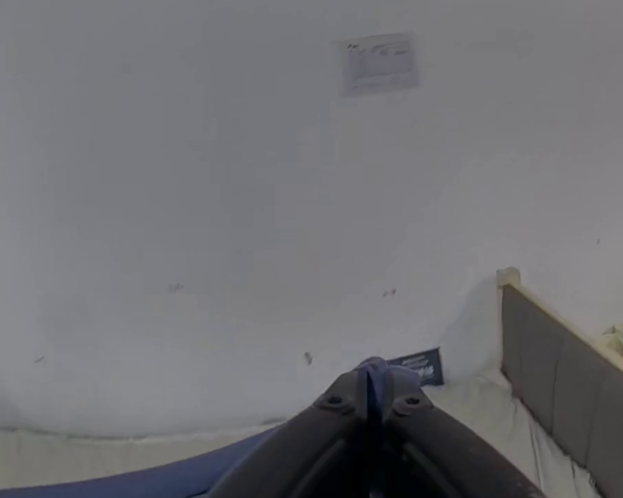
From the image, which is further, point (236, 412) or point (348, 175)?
point (236, 412)

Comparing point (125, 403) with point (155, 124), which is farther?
point (125, 403)

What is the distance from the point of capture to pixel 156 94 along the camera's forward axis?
0.980 m

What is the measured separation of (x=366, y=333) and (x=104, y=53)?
112.0 centimetres

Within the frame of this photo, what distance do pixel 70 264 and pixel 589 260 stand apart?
65.75 inches

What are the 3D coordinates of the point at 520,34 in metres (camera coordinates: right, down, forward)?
(0.598, -0.632, 0.914)

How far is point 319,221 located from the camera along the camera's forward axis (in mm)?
1055

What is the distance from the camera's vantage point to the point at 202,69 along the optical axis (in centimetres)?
96.3

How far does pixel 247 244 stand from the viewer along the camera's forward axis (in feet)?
3.519

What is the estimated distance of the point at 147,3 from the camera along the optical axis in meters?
0.916

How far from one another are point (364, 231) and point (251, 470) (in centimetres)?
100.7

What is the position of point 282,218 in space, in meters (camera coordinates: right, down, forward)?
(-0.078, -0.080, 1.055)

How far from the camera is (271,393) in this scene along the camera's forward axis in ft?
3.842

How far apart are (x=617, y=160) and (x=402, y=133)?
2.502 ft

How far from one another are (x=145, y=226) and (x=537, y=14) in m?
1.324

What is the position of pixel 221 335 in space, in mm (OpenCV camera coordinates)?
(-268, 255, 1131)

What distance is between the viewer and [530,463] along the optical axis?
69.0 centimetres

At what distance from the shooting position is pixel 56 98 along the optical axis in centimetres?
98.2

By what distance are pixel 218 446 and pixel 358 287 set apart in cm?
63.2

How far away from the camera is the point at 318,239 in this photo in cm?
106.7
